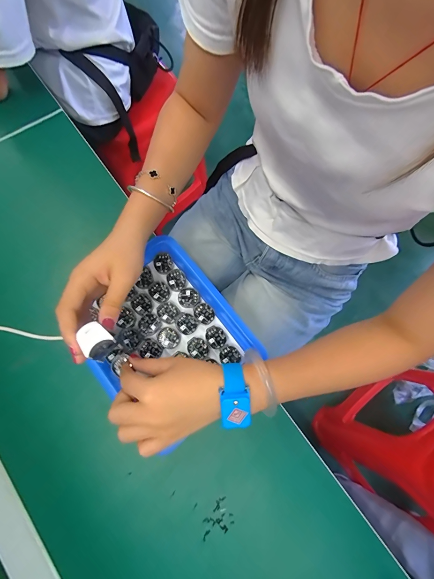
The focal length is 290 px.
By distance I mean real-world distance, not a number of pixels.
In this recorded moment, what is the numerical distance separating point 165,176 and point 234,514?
39.4 centimetres

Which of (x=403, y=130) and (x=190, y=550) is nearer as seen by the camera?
(x=403, y=130)

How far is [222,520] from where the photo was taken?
12.73 inches

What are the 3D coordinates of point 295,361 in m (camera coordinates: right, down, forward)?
(0.081, 0.073, 0.295)

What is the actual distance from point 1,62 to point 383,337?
57.2 centimetres

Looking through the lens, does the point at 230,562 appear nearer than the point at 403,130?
No

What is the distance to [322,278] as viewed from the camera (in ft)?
1.54

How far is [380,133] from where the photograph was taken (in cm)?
19.3

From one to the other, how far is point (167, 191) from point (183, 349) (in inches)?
7.64

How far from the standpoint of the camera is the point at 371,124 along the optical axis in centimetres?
19.5

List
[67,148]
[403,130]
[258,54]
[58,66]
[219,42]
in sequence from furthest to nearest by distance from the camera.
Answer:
[58,66] > [67,148] > [219,42] > [258,54] > [403,130]

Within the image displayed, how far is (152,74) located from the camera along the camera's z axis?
2.324 feet

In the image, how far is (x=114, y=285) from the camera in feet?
0.93

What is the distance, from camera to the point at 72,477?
32.7cm

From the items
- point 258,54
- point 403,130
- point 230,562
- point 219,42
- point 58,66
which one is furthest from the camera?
point 58,66

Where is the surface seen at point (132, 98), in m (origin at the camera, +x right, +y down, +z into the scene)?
(-0.202, -0.459, 0.693)

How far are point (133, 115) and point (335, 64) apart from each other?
0.66 m

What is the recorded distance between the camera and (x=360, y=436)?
0.77m

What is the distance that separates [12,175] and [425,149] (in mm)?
541

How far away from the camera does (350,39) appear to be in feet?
0.60

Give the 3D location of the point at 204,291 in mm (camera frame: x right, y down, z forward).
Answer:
(-17, 3, 390)

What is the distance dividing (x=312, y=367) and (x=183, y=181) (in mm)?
269
